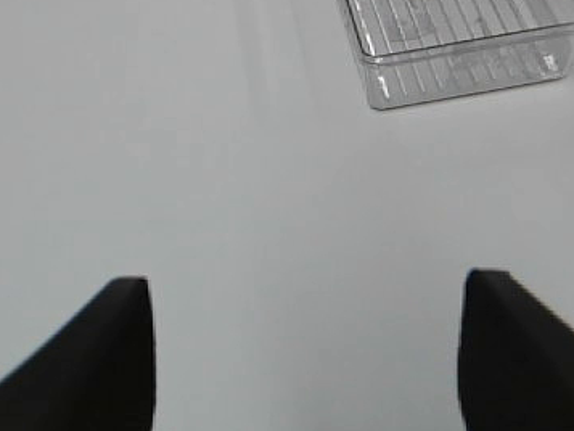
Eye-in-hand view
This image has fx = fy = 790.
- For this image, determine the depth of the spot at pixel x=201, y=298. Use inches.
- 16.0 inches
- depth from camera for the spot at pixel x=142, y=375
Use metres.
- 0.114 metres
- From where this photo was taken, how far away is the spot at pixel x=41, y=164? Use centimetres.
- 46.5 centimetres
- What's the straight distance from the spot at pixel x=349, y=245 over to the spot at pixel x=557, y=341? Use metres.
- 0.321 metres
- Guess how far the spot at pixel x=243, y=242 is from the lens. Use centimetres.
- 42.4 centimetres
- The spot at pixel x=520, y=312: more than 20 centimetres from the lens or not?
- no
